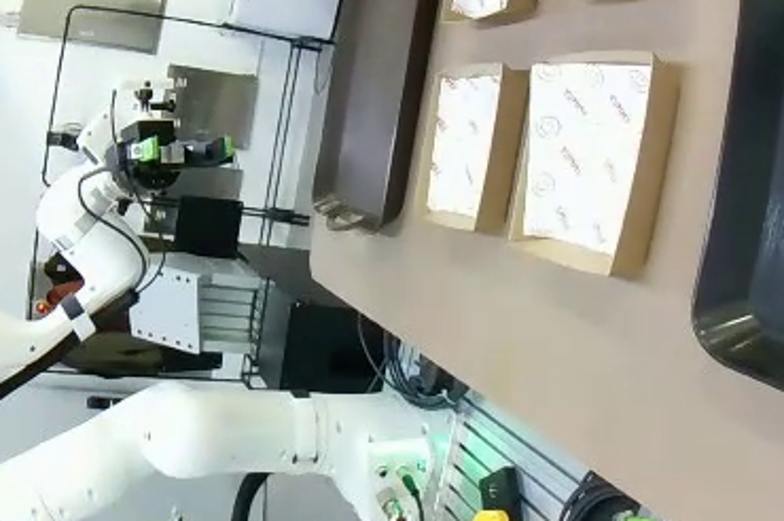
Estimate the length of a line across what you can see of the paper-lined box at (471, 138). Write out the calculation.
Physical size: about 14.9 cm
Edge pixels: (457, 226), (483, 65)
Size in pixels = sqrt((483 - 457)^2 + (226 - 65)^2) = 163 px
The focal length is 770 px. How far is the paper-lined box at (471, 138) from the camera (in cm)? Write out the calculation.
Depth = focal length * physical size / size in pixels = 770 * 14.9 / 163 = 70.4 cm
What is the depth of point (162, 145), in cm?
89.7
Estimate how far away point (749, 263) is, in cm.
38.4
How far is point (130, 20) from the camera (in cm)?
379.2
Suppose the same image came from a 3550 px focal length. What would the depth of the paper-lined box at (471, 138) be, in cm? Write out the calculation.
Depth = focal length * physical size / size in pixels = 3550 * 14.9 / 163 = 324.5 cm
